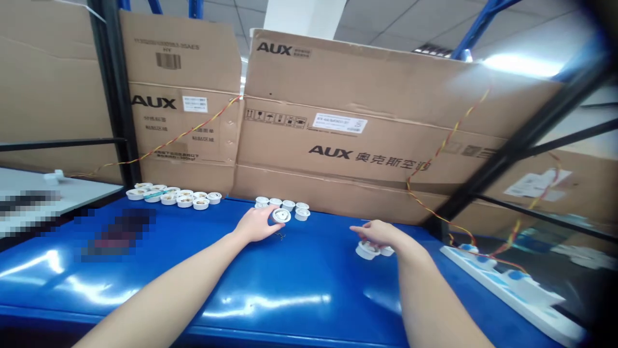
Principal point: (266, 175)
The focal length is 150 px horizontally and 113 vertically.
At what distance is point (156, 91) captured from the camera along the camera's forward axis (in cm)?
41.7

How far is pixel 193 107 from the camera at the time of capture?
432mm

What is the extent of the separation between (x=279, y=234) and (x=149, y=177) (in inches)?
20.92

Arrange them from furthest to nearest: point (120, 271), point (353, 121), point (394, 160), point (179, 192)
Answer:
point (179, 192) → point (394, 160) → point (353, 121) → point (120, 271)

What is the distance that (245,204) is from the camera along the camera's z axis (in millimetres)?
611

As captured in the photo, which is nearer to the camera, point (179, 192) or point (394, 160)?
point (394, 160)

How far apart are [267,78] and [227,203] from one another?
0.535 metres

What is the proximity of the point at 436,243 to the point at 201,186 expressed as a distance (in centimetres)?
90.4

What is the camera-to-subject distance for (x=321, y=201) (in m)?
0.569

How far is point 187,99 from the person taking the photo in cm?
42.4

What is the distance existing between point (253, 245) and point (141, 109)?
58.2 centimetres

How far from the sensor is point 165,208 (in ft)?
1.583

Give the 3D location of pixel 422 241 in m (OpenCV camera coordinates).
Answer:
(0.574, 0.323, 0.564)

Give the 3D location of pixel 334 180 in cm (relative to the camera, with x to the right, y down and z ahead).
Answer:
(23.5, 2.7, 52.8)

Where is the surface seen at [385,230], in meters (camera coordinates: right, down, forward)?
(0.262, 0.162, 0.338)

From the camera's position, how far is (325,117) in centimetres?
43.3

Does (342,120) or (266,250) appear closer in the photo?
(266,250)

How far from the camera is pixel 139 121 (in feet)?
1.509

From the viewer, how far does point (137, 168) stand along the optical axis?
0.541 metres

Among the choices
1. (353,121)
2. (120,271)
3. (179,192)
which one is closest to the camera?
(120,271)

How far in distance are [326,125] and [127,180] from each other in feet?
2.289

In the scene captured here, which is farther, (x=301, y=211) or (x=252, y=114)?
(x=301, y=211)

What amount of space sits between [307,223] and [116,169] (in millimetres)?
684
